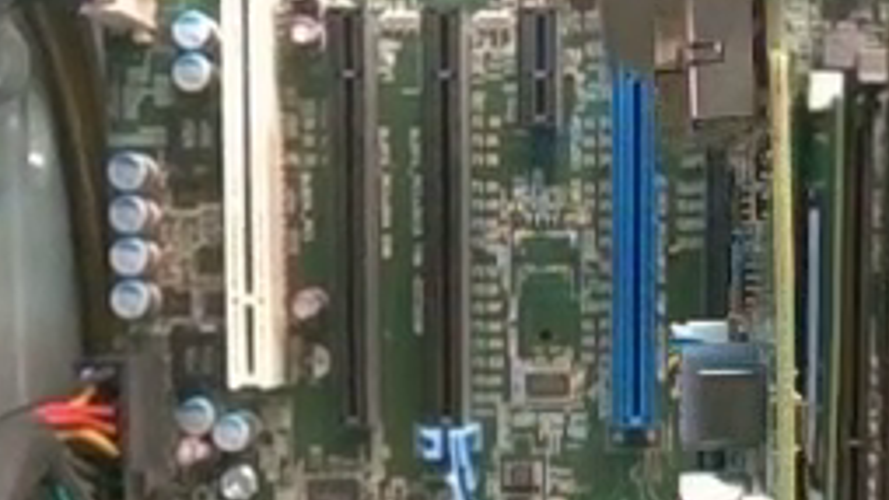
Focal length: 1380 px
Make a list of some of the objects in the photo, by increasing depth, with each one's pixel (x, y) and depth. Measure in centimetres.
- black RAM slot: [537, 29], 29.4 cm
- black RAM slot: [442, 40], 29.4 cm
- black RAM slot: [351, 117], 29.7 cm
- blue expansion slot: [635, 361], 30.2 cm
- black RAM slot: [719, 176], 30.2 cm

